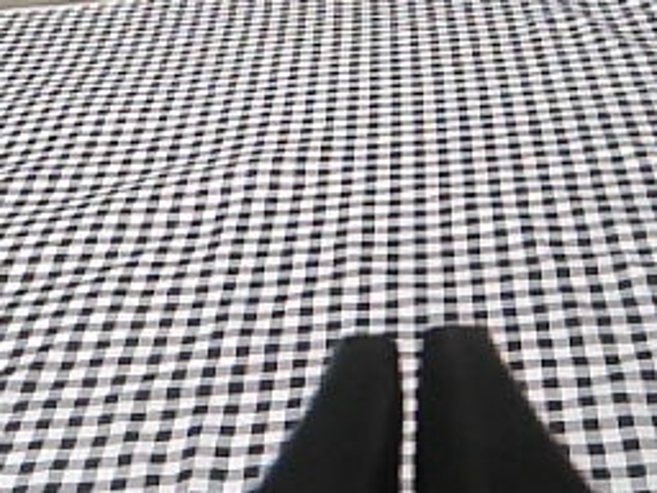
- How far from the camera would you say the bed seen at 134,181 is?
- About 1128 millimetres
- Tell me how far into the scene the spot at 624,83 sits, measured from the camera.
- About 1140 millimetres
- Quick one: depth of the spot at 291,83?
- About 1249 millimetres
